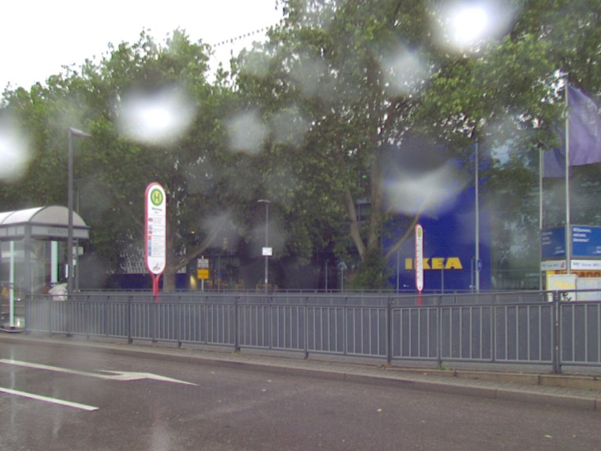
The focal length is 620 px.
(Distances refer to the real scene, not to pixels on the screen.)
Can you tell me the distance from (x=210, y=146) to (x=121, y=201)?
1129cm

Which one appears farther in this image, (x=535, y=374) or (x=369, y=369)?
(x=369, y=369)

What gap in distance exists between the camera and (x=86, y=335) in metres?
12.7

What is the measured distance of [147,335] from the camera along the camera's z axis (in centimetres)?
1158

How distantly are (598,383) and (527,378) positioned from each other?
749 mm

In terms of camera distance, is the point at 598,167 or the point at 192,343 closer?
the point at 192,343

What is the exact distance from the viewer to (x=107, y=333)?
12193mm

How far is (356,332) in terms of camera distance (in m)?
8.96

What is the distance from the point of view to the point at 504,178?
3857 cm

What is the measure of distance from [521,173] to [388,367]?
31.2 metres

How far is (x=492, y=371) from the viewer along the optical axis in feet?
25.4

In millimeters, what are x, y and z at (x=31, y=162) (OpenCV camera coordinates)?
(-17055, -3879, 38004)

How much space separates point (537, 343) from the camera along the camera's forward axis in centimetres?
754

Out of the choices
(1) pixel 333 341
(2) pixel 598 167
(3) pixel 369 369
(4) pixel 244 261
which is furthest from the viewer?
(4) pixel 244 261

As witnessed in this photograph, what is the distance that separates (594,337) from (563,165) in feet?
95.1

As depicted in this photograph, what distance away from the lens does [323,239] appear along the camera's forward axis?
57620mm

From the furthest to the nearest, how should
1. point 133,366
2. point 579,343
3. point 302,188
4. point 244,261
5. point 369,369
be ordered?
1. point 244,261
2. point 302,188
3. point 133,366
4. point 369,369
5. point 579,343

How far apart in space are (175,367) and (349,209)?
27.3 meters

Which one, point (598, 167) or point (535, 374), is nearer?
point (535, 374)

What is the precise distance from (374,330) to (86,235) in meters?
9.70

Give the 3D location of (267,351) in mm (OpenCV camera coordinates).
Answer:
(-560, 2055, 10193)

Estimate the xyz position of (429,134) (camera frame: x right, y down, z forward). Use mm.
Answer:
(5624, -3874, 28233)

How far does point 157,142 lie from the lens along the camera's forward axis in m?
39.5
